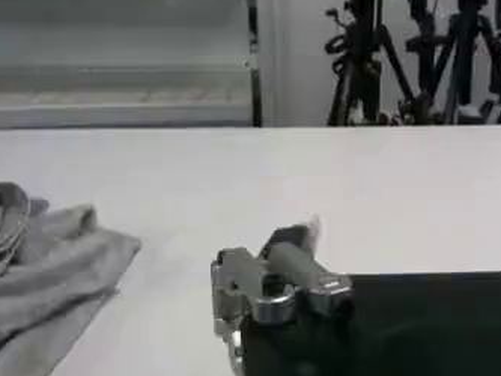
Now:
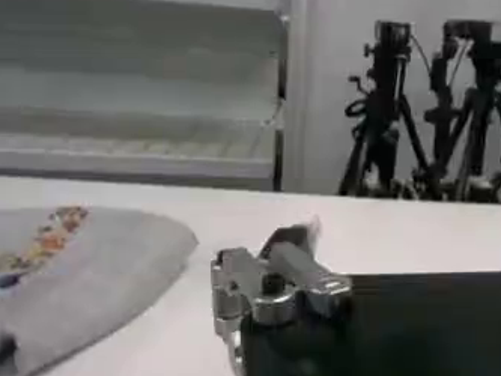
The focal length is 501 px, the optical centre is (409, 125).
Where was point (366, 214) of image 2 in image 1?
[349, 150]
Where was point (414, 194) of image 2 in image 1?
[402, 127]
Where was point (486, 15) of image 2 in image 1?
out of view
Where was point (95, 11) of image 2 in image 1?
out of view
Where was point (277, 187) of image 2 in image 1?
[258, 127]
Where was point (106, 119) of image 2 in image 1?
[76, 72]
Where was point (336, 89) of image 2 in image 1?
[315, 26]
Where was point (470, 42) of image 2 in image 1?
out of view
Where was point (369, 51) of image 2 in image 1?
out of view
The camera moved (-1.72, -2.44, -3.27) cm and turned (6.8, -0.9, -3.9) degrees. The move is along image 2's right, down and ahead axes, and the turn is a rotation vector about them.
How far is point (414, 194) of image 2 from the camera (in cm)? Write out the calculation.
Same point in image 1: (402, 127)
Lens distortion: small
Without the rotation = (402, 127) rotated by (-6.8, 0.9, 3.9) degrees = (408, 187)
Parallax in y = 187 - 194 = -7 px, too small to triangulate
Depth by eye ≈ 124.9 cm
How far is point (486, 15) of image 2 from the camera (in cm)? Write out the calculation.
Same point in image 1: out of view, so can't triangulate
Depth by eye ≈ 174.1 cm
